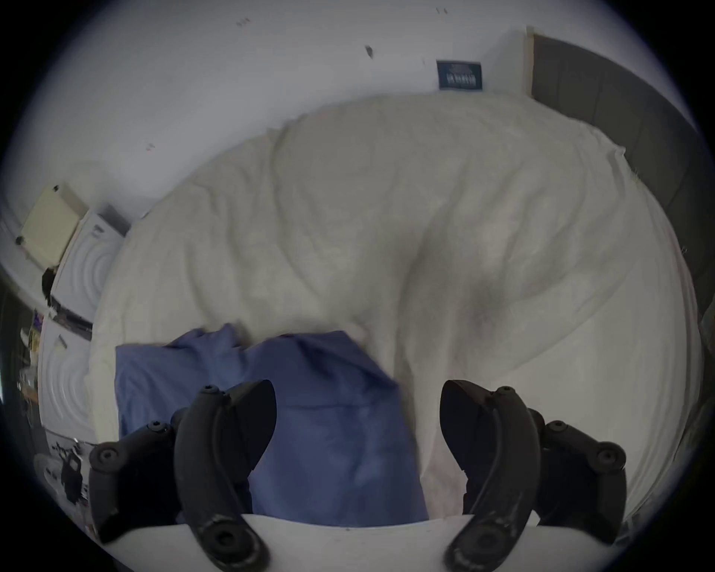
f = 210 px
Prompt: Determine whether the surface at column 358, row 112 or the surface at column 283, row 226 is closer to the camera. Use a full sentence.
Response: Weighing the surface at column 358, row 112 against the surface at column 283, row 226 for camera distance, the nearer is the surface at column 283, row 226.

Prompt: How far does the camera sit from the surface at column 524, row 282? Use a full sentence.
Response: Relative to the camera, the surface at column 524, row 282 sits at a depth of 15.5 centimetres.

Prompt: How far away from the viewer does the surface at column 225, row 318 sit? Use a full sentence.
Response: The z-distance from the camera to the surface at column 225, row 318 is 21.4 centimetres.

Prompt: Please determine how far apart the surface at column 527, row 343 and the surface at column 283, row 226 are. Use a full sentence.
Response: The actual distance between the surface at column 527, row 343 and the surface at column 283, row 226 is close to 29.1 centimetres.

